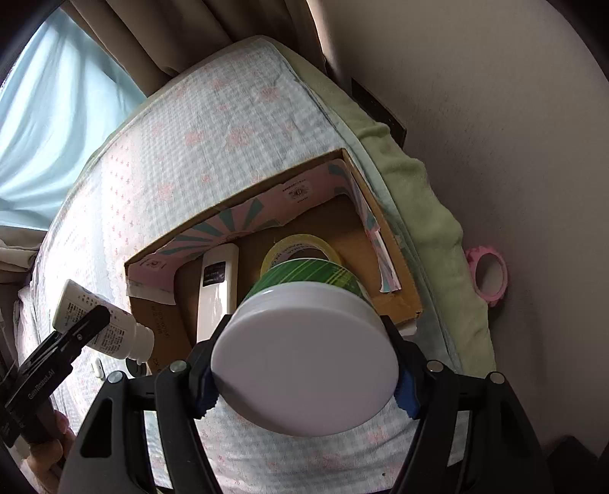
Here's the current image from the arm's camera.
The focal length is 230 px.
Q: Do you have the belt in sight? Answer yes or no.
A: No.
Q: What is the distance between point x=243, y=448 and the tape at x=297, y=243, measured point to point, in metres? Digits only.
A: 0.335
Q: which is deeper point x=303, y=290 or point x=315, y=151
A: point x=315, y=151
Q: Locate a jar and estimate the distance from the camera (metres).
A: x=305, y=353, 0.073m
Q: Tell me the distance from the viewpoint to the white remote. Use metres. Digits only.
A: 0.272
